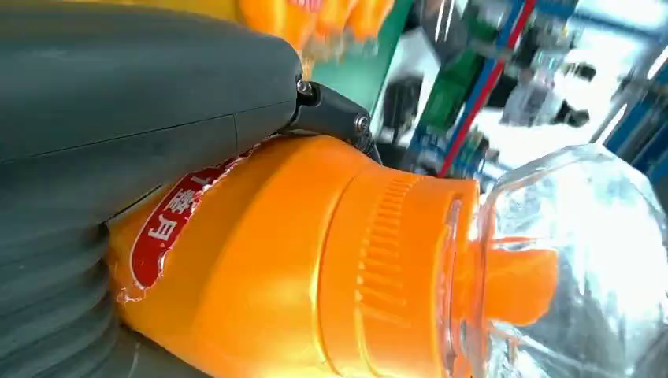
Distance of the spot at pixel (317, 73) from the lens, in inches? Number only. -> 20.8
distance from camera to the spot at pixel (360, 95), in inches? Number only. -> 28.2
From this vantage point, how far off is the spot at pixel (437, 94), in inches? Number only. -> 105.1
